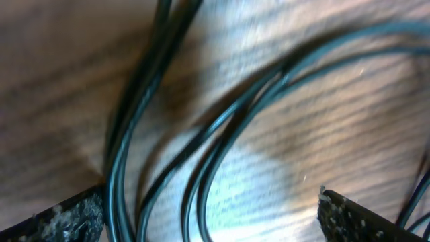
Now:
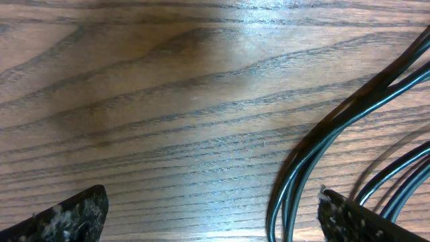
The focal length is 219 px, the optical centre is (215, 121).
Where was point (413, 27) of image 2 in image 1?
out of view
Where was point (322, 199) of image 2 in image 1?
on the gripper
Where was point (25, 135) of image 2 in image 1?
out of view
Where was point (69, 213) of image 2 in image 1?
on the gripper
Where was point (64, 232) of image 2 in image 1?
on the gripper
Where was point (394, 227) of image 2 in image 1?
on the gripper
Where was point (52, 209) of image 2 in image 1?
on the gripper
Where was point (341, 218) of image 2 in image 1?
on the gripper
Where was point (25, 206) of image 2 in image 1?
out of view
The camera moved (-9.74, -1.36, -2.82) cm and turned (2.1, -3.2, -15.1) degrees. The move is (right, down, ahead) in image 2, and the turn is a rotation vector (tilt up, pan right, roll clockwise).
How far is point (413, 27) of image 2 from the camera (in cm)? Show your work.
In image 1: out of view, so can't triangulate
Depth by eye ≈ 9.7 cm
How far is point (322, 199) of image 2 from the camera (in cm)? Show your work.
In image 1: it moves with the camera, so can't triangulate
Depth by eye ≈ 9.3 cm
